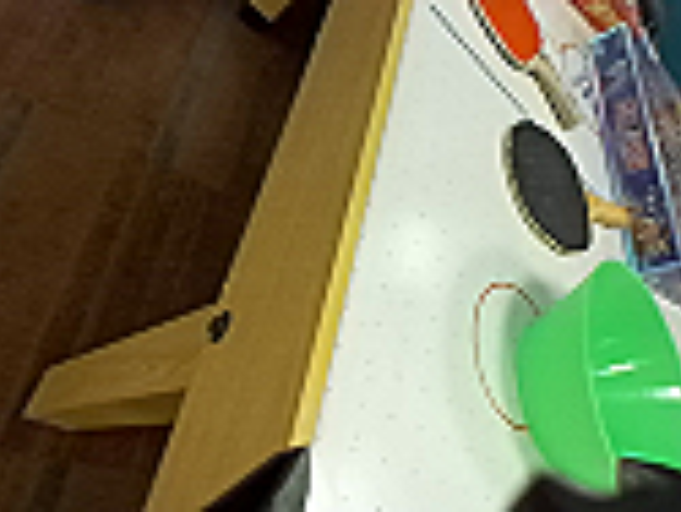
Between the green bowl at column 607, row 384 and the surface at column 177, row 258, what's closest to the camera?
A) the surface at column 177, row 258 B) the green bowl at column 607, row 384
B
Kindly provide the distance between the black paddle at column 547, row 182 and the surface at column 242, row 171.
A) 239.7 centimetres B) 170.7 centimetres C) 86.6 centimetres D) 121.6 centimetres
C
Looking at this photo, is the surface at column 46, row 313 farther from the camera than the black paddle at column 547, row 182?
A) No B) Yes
B
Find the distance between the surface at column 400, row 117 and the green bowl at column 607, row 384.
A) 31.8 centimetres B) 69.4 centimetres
A
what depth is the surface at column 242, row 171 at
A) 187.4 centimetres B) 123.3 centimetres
B
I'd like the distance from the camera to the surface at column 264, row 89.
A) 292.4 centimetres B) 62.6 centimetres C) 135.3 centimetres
C
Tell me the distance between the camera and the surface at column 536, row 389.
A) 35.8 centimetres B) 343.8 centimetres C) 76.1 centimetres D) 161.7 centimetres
A
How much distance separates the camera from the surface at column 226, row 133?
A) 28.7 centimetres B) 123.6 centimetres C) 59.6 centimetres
B
